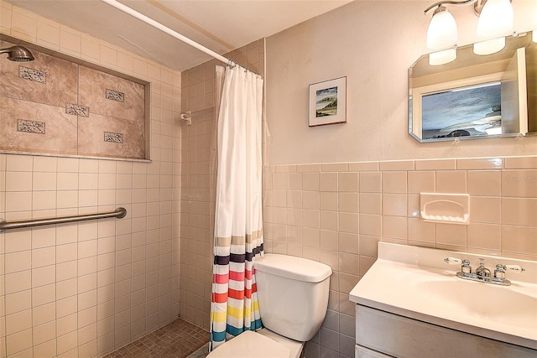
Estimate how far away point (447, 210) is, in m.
1.073
